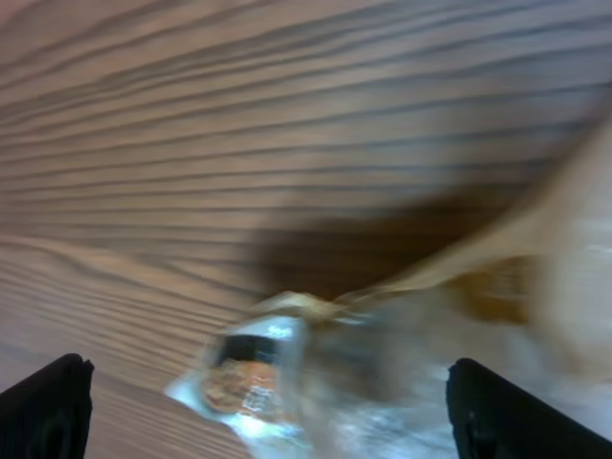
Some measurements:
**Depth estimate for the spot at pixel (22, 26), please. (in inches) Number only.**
6.9

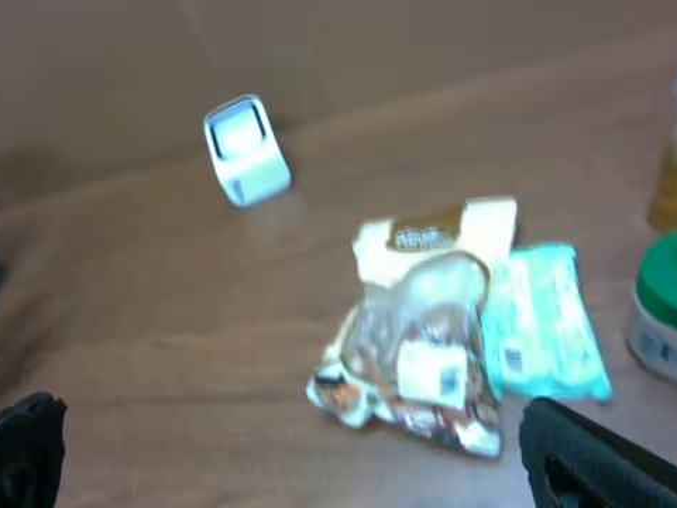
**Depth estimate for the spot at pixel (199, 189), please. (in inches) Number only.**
27.0

